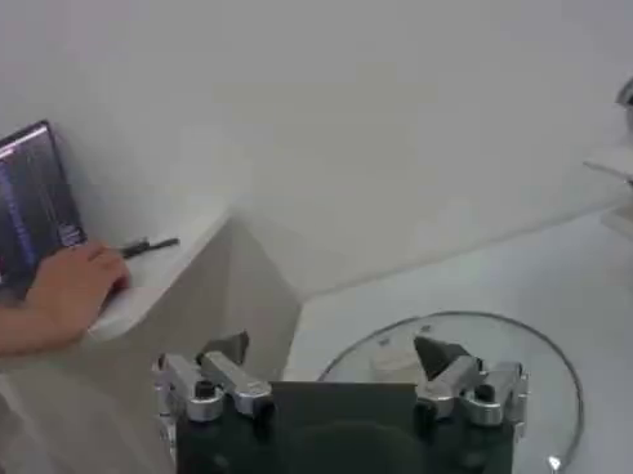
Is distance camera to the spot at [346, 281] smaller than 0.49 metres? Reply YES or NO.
NO
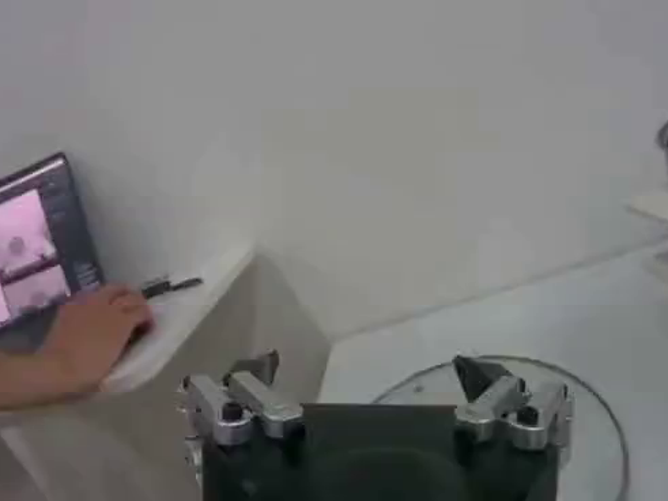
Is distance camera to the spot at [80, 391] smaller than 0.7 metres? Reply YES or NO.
YES
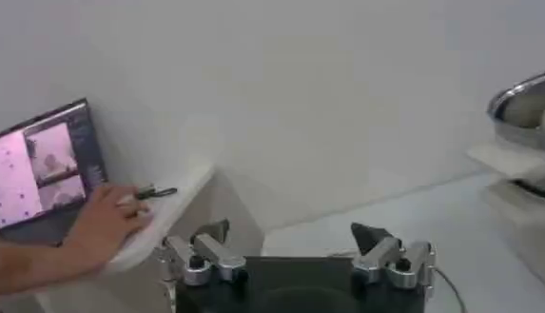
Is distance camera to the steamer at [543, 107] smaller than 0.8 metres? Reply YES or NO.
YES
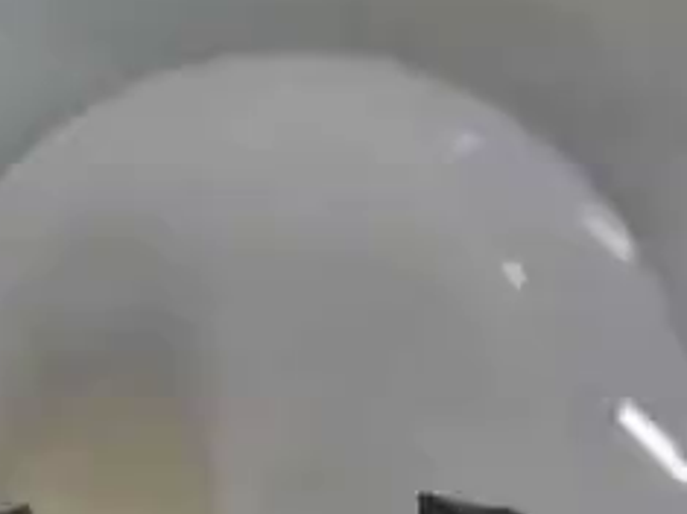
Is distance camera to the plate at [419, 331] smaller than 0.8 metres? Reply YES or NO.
YES
